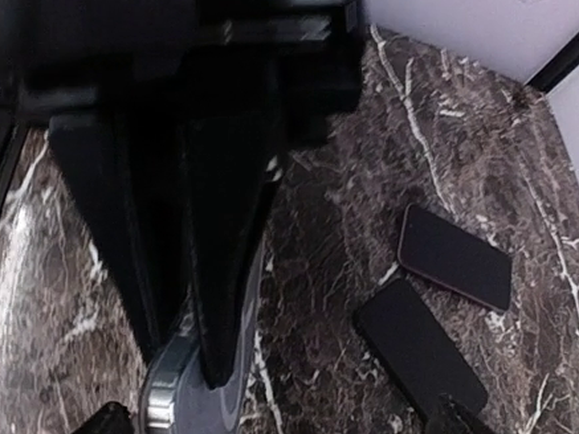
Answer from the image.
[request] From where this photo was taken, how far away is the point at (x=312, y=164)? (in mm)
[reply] ~424 mm.
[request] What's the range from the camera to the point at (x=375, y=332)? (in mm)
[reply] ~363 mm.
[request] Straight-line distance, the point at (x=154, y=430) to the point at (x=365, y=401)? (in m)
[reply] ~0.279 m.
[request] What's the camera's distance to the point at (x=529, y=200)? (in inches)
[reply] ~20.7 in.
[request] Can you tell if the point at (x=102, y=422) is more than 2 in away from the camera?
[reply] Yes.
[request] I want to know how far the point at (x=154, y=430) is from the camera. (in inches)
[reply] ~3.7 in.
